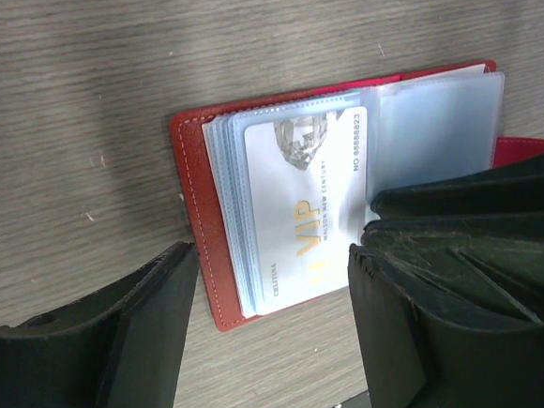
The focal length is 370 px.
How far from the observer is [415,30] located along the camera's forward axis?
0.523ft

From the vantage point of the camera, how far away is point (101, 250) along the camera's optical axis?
0.145 metres

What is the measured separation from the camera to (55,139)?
126 mm

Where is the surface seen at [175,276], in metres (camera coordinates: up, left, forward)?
(-0.023, 0.031, 0.118)

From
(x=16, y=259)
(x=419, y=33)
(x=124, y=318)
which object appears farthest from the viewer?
(x=419, y=33)

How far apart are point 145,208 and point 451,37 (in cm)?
15.5

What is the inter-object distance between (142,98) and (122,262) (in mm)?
66

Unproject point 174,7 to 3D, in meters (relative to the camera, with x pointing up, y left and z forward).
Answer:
(0.066, 0.033, 0.124)

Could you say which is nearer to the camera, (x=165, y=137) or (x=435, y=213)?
(x=165, y=137)

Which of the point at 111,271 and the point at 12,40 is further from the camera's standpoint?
the point at 111,271

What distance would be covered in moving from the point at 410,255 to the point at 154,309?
104mm

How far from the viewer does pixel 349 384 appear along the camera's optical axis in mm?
237

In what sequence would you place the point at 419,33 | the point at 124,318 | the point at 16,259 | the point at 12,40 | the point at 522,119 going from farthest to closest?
the point at 522,119
the point at 419,33
the point at 16,259
the point at 12,40
the point at 124,318

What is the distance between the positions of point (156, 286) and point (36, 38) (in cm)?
8.5

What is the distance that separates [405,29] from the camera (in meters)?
0.158

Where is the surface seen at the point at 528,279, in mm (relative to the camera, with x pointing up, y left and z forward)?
(-28, -95, 133)

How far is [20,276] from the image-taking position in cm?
13.8

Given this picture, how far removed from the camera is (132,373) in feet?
0.273

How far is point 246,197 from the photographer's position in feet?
0.483

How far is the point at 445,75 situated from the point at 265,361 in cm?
17.2

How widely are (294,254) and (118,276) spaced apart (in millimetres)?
75

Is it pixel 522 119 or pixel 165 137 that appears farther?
pixel 522 119

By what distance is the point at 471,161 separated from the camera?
0.603ft
